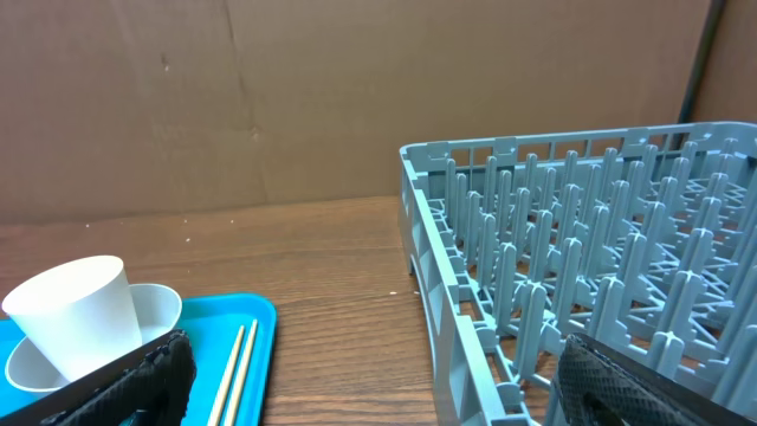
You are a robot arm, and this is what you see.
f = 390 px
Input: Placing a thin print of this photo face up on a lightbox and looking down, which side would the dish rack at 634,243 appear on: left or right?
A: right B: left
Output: A: right
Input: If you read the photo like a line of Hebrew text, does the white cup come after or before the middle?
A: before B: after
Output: B: after
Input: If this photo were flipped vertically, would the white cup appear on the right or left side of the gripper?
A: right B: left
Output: B: left
